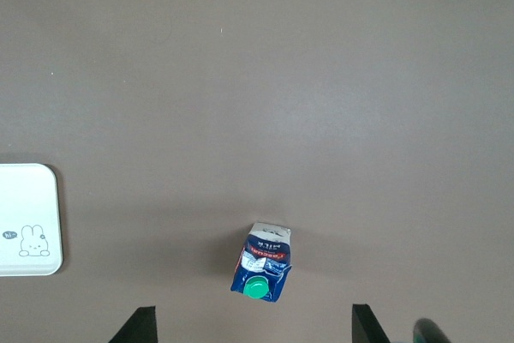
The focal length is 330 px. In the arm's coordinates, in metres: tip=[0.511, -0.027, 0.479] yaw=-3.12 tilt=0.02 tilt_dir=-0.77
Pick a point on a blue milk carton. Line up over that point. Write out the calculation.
Blue milk carton: at (263, 267)
Where the gripper would land: (272, 195)
Gap right in the image ≈ -0.010 m
Gap up in the image ≈ -0.077 m
Image right, in the arm's axes = (cos(yaw), sin(yaw)) = (cos(-3.12), sin(-3.12)) = (-1.000, -0.022)
Image up, in the arm's axes = (-sin(yaw), cos(yaw)) = (0.022, -1.000)
Move = gap right × image right + gap up × image up = -0.010 × (-1.000, -0.022) + (-0.077) × (0.022, -1.000) = (0.008, 0.077) m
Target = tip + move = (0.511, -0.027) + (0.008, 0.077) = (0.519, 0.050) m
Distance to move = √(0.008² + 0.077²) = 0.077 m
Lined up to begin with (within 0.02 m)? 0.077 ≥ 0.02, so no
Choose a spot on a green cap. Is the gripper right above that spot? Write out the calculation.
Green cap: at (255, 287)
Where the gripper would land: (272, 195)
Gap right in the image ≈ -0.020 m
Gap up in the image ≈ -0.104 m
Image right, in the arm's axes = (cos(yaw), sin(yaw)) = (cos(-3.12), sin(-3.12)) = (-1.000, -0.022)
Image up, in the arm's axes = (-sin(yaw), cos(yaw)) = (0.022, -1.000)
Move = gap right × image right + gap up × image up = -0.020 × (-1.000, -0.022) + (-0.104) × (0.022, -1.000) = (0.018, 0.104) m
Target = tip + move = (0.511, -0.027) + (0.018, 0.104) = (0.529, 0.077) m
Distance to move = √(0.018² + 0.104²) = 0.106 m
Lined up (within 0.02 m)? 0.106 ≥ 0.02, so no
